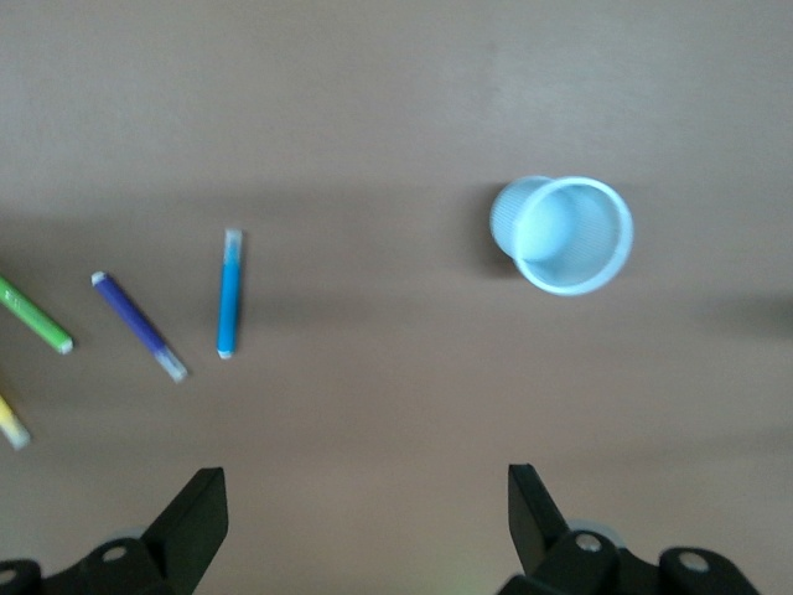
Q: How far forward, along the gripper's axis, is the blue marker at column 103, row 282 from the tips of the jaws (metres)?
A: 0.317 m along the approach axis.
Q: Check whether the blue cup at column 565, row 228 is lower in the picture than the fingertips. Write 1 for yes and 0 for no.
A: 0.
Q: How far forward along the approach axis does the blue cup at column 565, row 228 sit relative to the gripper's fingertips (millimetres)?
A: It's 295 mm.
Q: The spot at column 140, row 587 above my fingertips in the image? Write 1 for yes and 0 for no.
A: 0.
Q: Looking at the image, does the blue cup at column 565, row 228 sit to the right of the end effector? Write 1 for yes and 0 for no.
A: 1
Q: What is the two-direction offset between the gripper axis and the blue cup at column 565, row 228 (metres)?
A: Go 0.169 m right and 0.092 m up.
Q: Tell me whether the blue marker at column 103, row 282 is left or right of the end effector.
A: Left!
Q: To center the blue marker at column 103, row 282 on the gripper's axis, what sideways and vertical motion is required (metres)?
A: Shift 0.279 m left and 0.041 m up.
